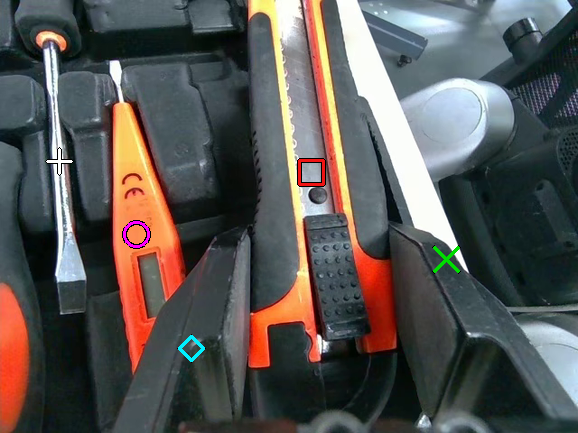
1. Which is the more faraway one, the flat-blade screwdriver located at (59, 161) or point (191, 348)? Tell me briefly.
My answer is the flat-blade screwdriver located at (59, 161).
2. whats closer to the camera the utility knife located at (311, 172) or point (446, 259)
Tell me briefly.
Point (446, 259) sits closer.
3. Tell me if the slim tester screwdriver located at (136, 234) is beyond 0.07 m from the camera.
Yes.
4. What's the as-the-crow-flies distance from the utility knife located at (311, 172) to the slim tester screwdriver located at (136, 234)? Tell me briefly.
It comes to 0.052 m.
